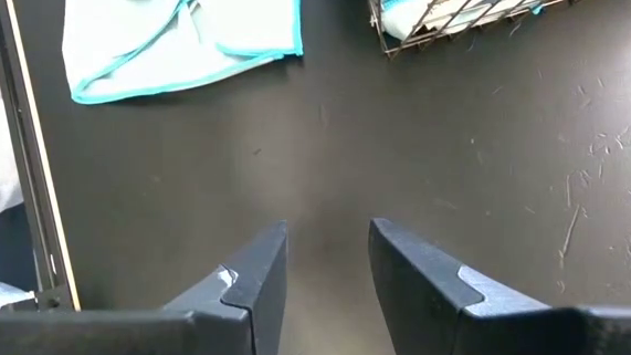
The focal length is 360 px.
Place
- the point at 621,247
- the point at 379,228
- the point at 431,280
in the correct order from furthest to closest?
1. the point at 621,247
2. the point at 379,228
3. the point at 431,280

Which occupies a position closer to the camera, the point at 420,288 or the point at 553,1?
the point at 420,288

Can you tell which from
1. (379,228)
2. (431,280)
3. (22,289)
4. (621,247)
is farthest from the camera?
(22,289)

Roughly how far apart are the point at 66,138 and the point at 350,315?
0.874 feet

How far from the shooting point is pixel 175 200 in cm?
27.8

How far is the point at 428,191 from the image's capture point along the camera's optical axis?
0.898 ft

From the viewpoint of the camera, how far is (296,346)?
0.862 feet

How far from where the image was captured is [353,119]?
11.08 inches

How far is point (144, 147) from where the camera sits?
28.4 centimetres

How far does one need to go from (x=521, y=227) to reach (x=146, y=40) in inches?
12.51

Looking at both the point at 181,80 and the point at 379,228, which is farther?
the point at 181,80

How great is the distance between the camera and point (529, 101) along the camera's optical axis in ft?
0.91

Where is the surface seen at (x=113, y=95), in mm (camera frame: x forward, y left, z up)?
(278, 160, 65)

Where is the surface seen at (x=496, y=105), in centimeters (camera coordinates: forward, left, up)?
(27.9, -13.9, 5.5)

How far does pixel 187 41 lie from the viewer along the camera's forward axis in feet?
0.91

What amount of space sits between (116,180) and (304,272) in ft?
0.54

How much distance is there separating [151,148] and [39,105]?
106 mm

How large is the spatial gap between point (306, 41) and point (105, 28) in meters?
0.16

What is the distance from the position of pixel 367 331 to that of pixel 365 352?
0.01m

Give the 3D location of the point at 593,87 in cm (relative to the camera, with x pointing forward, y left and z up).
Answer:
(27.8, -21.2, 6.8)

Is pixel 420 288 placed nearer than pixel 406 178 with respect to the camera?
Yes

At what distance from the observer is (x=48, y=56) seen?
0.29 meters

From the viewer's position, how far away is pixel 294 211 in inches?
10.81
